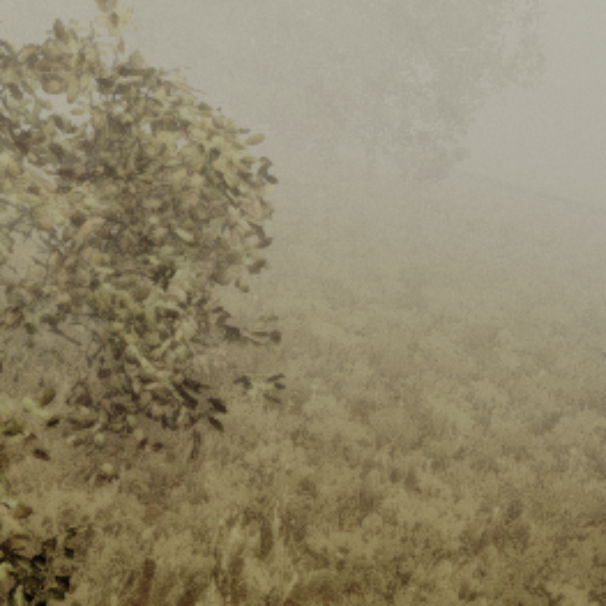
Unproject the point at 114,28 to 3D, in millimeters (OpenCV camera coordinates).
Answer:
(-1528, -2233, 6367)

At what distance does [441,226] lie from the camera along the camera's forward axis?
74.0 feet

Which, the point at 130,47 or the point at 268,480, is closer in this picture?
the point at 268,480

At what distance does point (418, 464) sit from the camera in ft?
25.7

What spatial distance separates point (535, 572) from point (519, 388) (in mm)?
4295

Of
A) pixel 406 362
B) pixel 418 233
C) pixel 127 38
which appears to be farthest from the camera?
pixel 127 38

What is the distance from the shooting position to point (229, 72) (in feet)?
95.7

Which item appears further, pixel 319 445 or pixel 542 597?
pixel 319 445

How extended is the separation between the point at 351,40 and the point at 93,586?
29.2m

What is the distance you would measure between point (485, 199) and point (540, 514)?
28.0m

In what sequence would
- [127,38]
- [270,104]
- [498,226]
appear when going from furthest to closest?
[270,104] > [127,38] > [498,226]

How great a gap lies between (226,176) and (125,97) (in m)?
1.00

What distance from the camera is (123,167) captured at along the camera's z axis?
647 cm

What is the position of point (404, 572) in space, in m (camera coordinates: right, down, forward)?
(0.84, 2.22, 5.86)

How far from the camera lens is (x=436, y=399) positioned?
29.4 ft

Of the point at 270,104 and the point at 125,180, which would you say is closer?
the point at 125,180

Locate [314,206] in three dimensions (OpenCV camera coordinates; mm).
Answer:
(405, -2687, 21245)

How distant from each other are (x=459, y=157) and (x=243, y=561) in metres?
23.8

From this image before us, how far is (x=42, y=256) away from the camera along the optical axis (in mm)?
11429

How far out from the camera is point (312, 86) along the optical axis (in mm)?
27663

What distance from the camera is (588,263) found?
75.9 feet

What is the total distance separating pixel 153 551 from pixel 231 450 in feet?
6.41

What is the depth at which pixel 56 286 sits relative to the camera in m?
5.94
